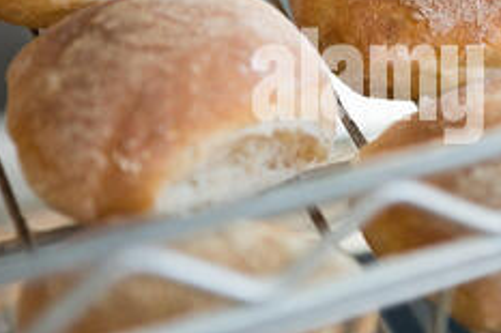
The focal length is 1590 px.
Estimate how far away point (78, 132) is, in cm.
44.1
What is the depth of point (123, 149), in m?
0.44
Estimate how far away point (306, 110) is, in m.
0.46
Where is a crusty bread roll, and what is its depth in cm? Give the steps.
Position in the image: (173, 301)
Edges: (18, 314), (370, 331)
Span in pixels = sqrt((370 - 18)^2 + (331 - 314)^2) = 352 px
Physical span: about 9.5 cm
Distance from the camera = focal length * physical span / span in pixels = 1590 * 9.5 / 352 = 42.9 cm
